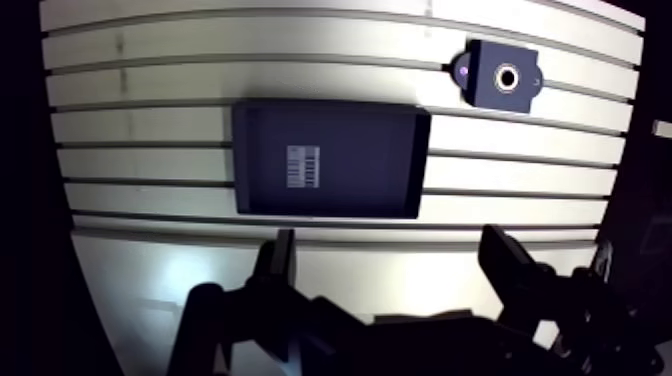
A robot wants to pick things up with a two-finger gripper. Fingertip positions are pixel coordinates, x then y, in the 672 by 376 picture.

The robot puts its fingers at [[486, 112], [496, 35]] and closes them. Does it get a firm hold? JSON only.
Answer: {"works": true}

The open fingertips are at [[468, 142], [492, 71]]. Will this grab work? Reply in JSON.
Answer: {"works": false, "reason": "finger_hits_object"}

